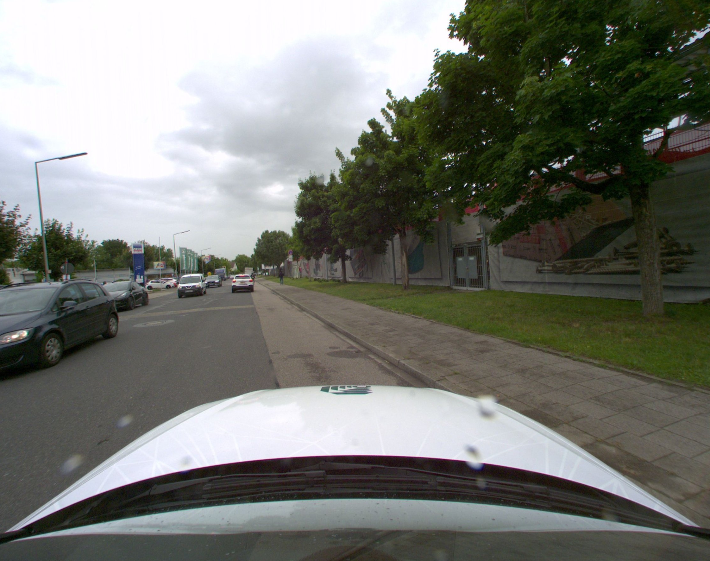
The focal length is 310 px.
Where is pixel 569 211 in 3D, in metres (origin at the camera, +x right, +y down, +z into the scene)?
(5.88, -1.88, 8.66)

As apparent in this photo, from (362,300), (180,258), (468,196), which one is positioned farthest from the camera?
(180,258)

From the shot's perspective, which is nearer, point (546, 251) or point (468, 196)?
point (468, 196)

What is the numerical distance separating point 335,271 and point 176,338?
26490mm

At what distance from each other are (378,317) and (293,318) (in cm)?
319

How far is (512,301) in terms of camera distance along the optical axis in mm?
9327

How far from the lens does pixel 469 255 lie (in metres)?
14.1

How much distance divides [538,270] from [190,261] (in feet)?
195

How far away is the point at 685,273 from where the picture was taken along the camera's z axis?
24.6ft

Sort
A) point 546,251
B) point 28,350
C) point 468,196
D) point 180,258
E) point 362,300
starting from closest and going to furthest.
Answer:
1. point 28,350
2. point 468,196
3. point 546,251
4. point 362,300
5. point 180,258

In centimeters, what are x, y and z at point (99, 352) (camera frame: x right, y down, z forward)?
(-557, 154, 649)

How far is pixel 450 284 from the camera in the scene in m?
15.5

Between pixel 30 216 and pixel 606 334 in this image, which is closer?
pixel 606 334

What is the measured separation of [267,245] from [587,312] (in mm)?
61254

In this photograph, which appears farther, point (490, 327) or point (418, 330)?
point (418, 330)

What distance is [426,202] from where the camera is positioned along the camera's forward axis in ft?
53.7

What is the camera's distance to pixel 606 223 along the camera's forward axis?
8.87 metres

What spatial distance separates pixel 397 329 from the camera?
24.0ft

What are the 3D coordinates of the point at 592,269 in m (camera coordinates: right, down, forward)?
(6.96, -0.32, 9.34)

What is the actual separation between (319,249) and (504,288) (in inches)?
542

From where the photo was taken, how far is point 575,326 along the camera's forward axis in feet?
19.6

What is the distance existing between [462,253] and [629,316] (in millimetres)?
8397

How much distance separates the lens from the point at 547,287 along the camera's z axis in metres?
10.7
